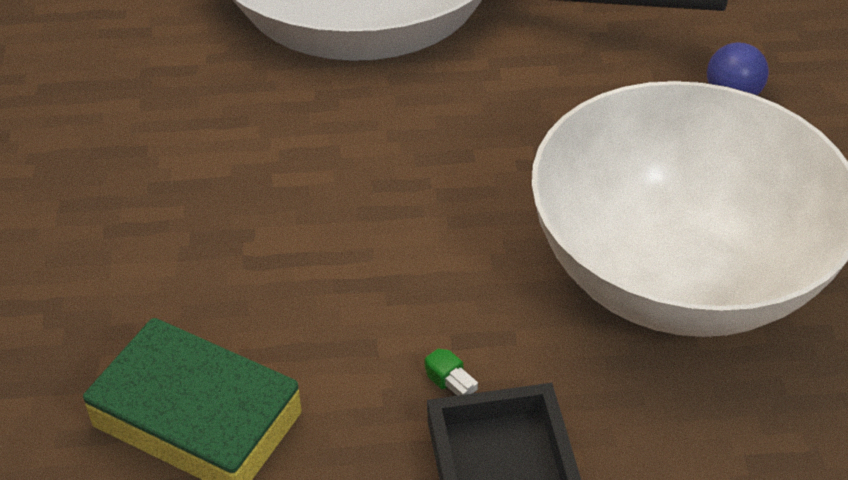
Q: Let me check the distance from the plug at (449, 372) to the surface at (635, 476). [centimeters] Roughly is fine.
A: Roughly 12 cm in a straight line.
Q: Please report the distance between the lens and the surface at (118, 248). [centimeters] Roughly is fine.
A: Depth: 80 cm.
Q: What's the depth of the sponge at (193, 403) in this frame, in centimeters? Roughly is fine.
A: The sponge at (193, 403) sits about 68 cm away.
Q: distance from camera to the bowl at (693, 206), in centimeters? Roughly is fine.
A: The bowl at (693, 206) sits about 81 cm away.
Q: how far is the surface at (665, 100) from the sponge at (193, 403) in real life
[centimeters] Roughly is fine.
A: About 36 cm apart.
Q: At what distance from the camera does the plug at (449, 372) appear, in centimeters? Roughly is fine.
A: Approximately 71 cm.
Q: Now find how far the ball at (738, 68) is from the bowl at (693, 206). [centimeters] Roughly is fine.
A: It's about 12 cm.
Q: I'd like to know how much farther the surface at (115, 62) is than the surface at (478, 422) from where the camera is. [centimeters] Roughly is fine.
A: About 23 cm further away.
